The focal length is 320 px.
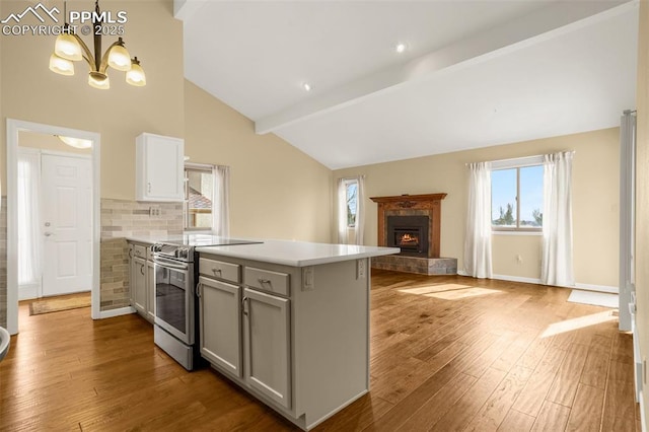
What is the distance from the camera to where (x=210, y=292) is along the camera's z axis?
2.19 meters

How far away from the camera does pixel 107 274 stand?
12.3 feet

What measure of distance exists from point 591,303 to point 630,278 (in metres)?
1.31

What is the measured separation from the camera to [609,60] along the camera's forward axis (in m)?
3.68

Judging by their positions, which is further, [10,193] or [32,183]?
[32,183]

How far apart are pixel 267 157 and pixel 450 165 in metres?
3.95

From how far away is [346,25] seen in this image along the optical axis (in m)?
3.99

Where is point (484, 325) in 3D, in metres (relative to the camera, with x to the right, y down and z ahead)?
(1.68, 1.15, 3.38)

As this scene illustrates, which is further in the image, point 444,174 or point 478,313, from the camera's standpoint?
point 444,174

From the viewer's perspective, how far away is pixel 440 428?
171 centimetres

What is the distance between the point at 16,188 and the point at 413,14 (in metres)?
4.58

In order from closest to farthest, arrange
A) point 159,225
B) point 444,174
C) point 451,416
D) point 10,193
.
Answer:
point 451,416 → point 10,193 → point 159,225 → point 444,174

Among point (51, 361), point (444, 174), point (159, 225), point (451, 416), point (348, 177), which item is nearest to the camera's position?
point (451, 416)

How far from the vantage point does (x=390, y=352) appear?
269cm

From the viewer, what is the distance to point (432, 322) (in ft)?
11.3

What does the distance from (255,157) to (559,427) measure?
6474mm

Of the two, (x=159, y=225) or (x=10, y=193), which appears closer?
(x=10, y=193)

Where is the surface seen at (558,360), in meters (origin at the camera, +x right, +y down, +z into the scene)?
(1.85, 1.14, 2.54)

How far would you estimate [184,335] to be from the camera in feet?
7.77

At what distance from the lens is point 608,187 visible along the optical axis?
4.84 meters

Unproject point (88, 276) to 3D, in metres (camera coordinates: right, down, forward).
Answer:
(-3.60, 0.92, 4.89)

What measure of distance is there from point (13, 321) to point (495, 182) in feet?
23.5

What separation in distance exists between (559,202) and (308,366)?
5.32 m
